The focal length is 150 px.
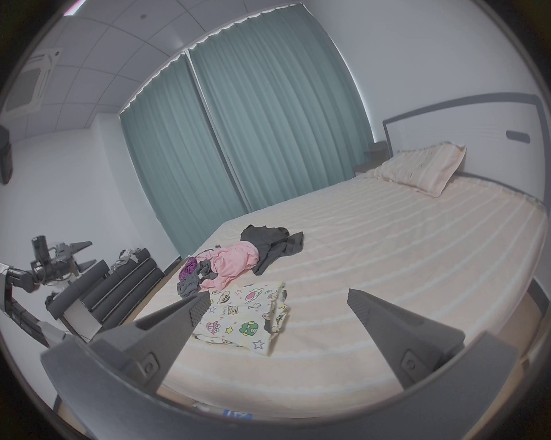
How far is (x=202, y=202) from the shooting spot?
1.931 m

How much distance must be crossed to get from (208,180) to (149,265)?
1527mm

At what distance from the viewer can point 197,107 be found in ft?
4.724

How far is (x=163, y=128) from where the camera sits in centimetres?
155.0

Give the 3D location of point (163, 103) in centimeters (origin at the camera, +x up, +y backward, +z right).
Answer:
(162.0, -140.8, -154.8)

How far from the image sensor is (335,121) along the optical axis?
142.3 centimetres

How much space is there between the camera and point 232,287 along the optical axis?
1.784ft

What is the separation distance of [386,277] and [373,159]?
1.725m

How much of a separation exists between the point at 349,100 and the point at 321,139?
0.606 metres

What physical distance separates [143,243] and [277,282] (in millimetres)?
2305

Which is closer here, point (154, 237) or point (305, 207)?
point (305, 207)

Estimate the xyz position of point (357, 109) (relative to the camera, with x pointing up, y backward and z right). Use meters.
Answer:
(1.286, -1.329, 0.951)

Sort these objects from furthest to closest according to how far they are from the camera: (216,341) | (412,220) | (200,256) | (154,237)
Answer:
(154,237)
(200,256)
(412,220)
(216,341)

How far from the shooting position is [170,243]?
2.185m

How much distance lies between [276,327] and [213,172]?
1863 mm

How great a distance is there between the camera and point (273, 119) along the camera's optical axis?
1462mm

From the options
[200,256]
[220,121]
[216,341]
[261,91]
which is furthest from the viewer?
[220,121]

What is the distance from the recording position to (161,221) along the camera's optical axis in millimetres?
2108

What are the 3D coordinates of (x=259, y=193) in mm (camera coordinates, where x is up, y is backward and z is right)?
(331, -1798, -189)

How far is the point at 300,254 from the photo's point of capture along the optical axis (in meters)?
0.581

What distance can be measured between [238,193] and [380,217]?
1.596m

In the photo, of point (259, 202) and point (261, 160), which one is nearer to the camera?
point (261, 160)

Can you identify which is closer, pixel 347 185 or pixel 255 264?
pixel 255 264
